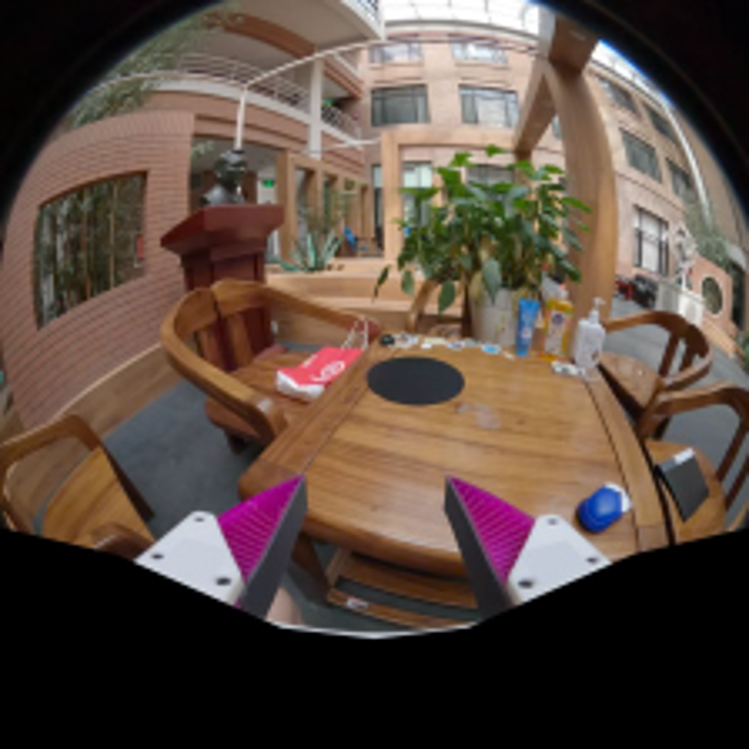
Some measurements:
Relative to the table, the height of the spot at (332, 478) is 0.0 centimetres.
